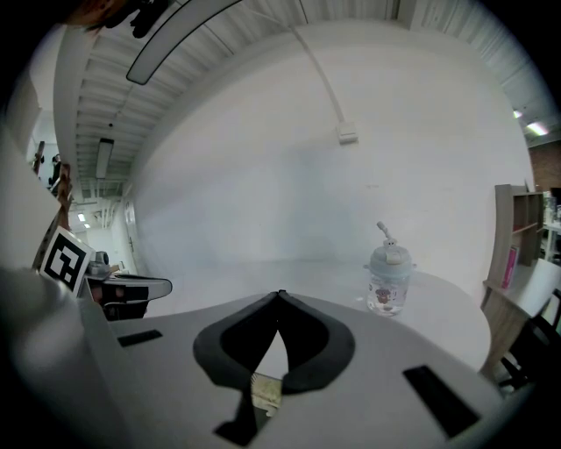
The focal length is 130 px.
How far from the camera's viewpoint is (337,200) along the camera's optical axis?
1.821 feet

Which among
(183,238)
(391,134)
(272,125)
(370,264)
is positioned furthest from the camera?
(183,238)

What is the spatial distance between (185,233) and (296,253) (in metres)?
0.952

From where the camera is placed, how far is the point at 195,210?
88.6cm

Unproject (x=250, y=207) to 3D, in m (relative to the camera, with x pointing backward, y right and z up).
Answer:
(-0.719, -0.168, 0.101)

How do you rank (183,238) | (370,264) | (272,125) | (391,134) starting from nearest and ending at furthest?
(370,264), (391,134), (272,125), (183,238)

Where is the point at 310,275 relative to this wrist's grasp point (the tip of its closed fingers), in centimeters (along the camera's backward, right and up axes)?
(-39.6, 12.8, -14.8)

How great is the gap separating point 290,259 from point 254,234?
0.240m

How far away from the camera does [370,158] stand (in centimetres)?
47.7

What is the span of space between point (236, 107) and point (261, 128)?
278 millimetres

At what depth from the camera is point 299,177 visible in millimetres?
602

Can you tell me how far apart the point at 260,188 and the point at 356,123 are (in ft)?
1.871

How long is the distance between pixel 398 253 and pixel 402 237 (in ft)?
1.351

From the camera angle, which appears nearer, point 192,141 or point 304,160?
point 304,160

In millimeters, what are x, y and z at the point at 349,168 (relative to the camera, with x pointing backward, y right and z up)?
(-518, 303, 251)

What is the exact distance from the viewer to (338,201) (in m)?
0.555

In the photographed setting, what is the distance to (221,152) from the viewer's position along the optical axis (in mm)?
734

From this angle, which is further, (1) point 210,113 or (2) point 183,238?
(2) point 183,238

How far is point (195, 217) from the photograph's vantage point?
898 mm

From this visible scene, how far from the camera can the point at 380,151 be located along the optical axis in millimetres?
453

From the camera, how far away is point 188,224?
94.5 centimetres

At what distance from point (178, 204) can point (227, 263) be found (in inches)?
27.37

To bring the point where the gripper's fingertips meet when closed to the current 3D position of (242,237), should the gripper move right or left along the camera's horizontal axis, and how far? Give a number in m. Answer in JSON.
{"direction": "left", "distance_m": 0.220}

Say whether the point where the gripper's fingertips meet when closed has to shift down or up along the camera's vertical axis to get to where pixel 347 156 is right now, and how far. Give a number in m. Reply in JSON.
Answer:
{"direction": "up", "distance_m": 0.361}

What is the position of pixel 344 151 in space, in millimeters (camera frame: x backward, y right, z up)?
(-511, 288, 333)

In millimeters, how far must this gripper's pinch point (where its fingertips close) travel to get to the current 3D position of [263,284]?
439

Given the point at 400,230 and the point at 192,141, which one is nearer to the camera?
the point at 400,230
